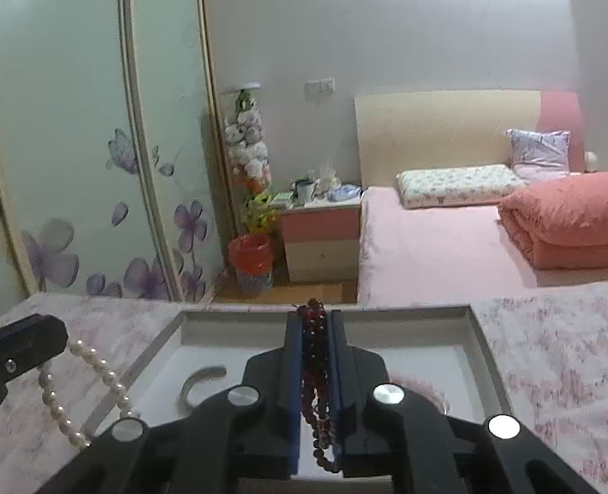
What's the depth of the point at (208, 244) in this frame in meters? 2.15 m
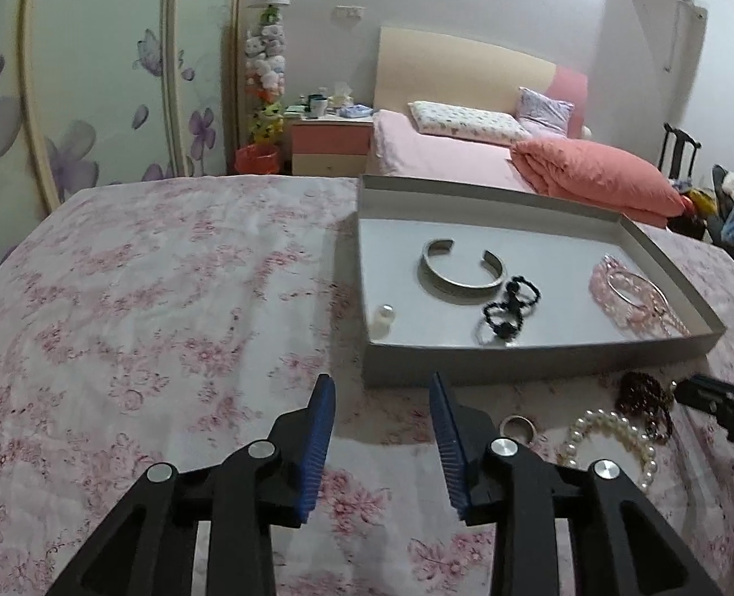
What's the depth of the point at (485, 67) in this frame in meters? 1.71 m
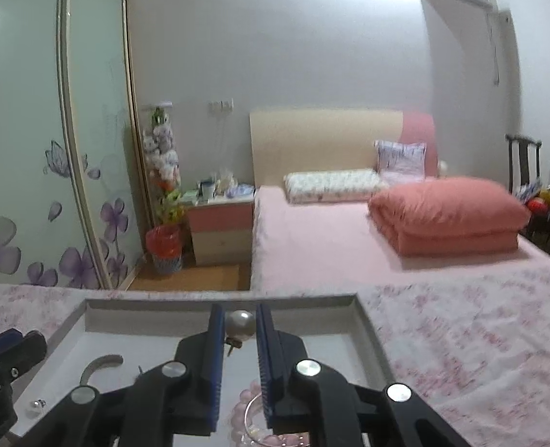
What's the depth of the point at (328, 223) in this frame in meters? 1.47 m
